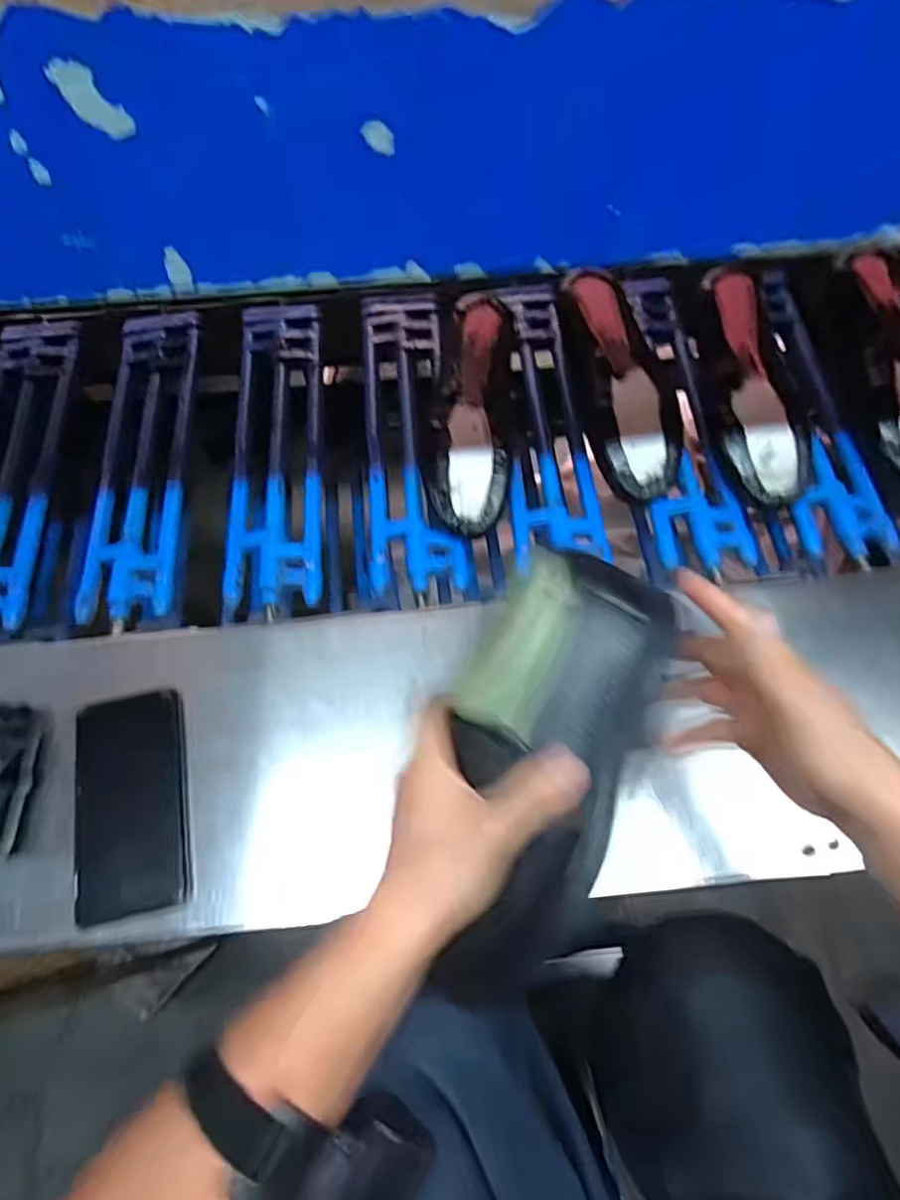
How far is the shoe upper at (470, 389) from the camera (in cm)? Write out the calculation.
Opposite edges: (479, 295), (459, 537)
True span across the line of sight ≈ 23.9 cm
Apparent span = √((479 − 459)² + (537 − 295)²) = 243 px
Focal length ≈ 600 px
Depth = focal length × true span ÷ apparent span = 600 × 23.9 ÷ 243 = 59.0 cm
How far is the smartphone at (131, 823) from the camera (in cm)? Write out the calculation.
Opposite edges: (131, 695), (131, 917)
True span across the line of sight ≈ 16.8 cm
Apparent span = 917 − 695 = 222 px
Depth = focal length × true span ÷ apparent span = 600 × 16.8 ÷ 222 = 45.4 cm
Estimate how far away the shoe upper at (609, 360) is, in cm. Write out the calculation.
Opposite edges: (586, 269), (646, 505)
True span across the line of sight ≈ 25.2 cm
Apparent span = √((646 − 586)² + (505 − 269)²) = 244 px
Depth = focal length × true span ÷ apparent span = 600 × 25.2 ÷ 244 = 62.0 cm
